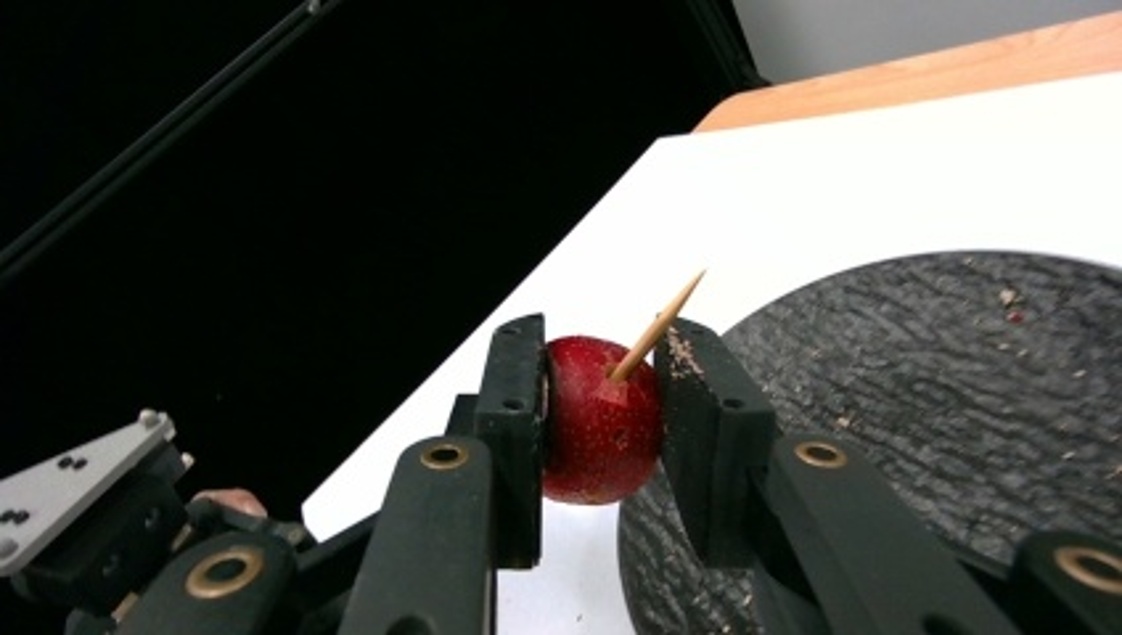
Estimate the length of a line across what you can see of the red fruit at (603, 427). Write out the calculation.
Physical span ≈ 2.6 cm
Edges: (601, 504), (607, 343)
Apparent span = sqrt((607 - 601)^2 + (504 - 343)^2) = 161 px
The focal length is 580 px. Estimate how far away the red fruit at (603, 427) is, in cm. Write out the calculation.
Distance from the camera = focal length * physical span / apparent span = 580 * 2.6 / 161 = 9.4 cm
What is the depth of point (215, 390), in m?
0.939
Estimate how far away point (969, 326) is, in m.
0.219
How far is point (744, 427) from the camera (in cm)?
7.2
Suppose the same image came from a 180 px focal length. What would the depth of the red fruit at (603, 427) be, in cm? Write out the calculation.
Distance from the camera = focal length * physical span / apparent span = 180 * 2.6 / 161 = 2.9 cm
